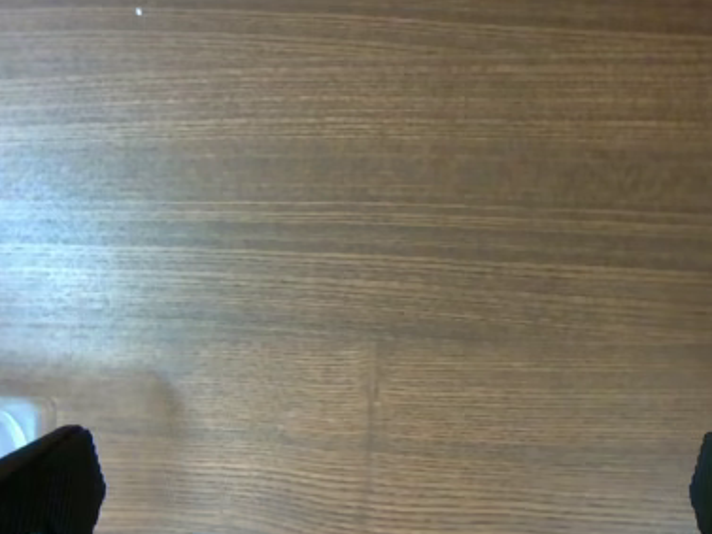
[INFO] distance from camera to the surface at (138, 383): 13 in
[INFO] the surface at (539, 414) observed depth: 12 in
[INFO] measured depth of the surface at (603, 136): 12 in
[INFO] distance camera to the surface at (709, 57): 11 in
